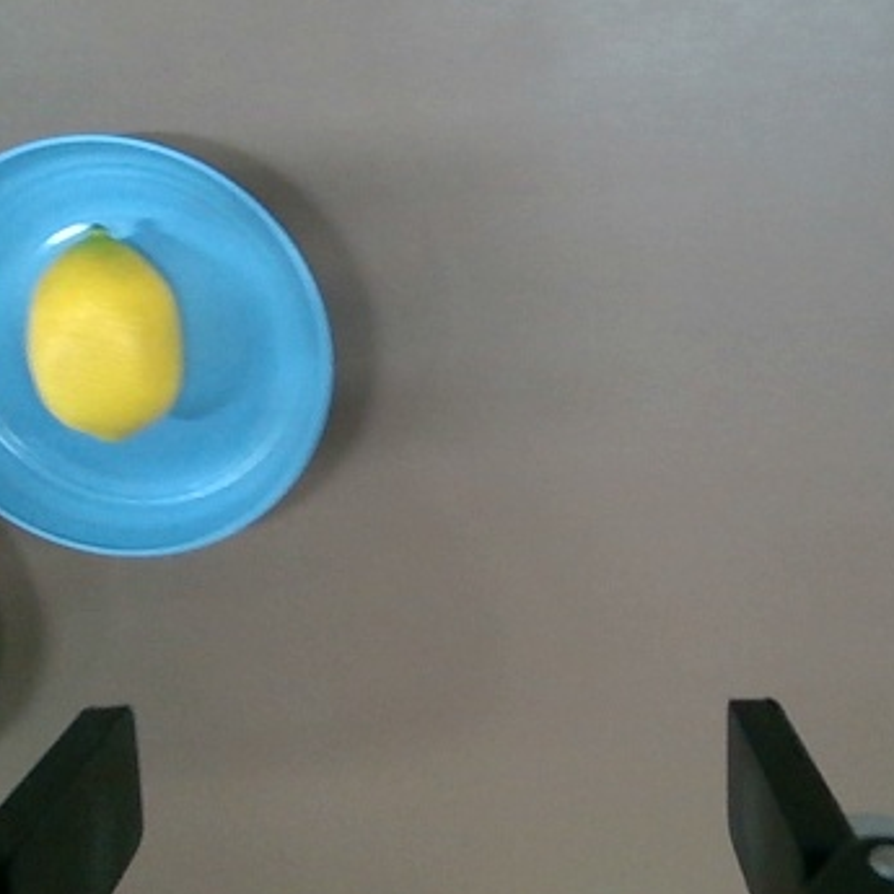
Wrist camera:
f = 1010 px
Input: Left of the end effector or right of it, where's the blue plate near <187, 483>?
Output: left
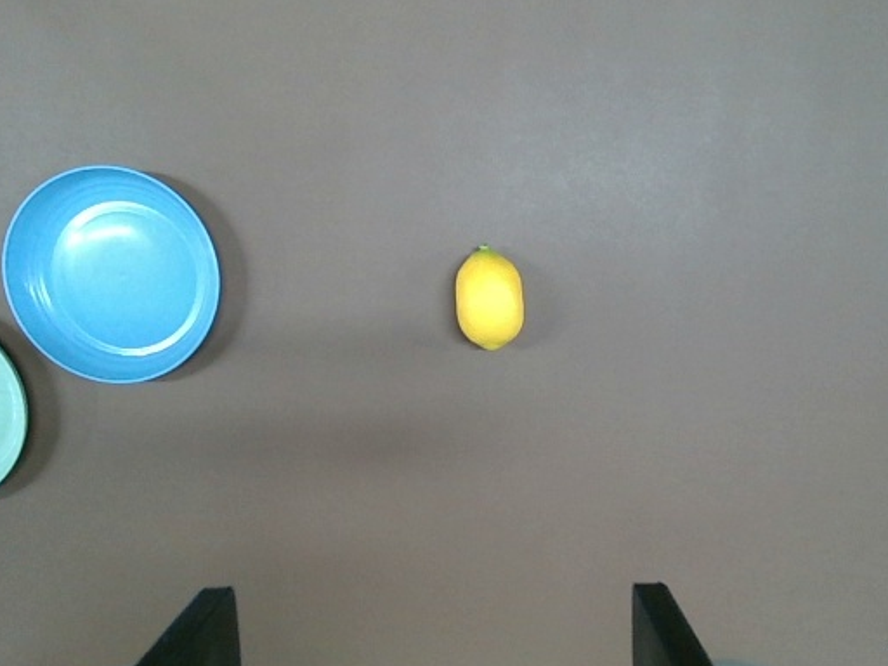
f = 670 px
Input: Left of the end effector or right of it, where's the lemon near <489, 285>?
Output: right
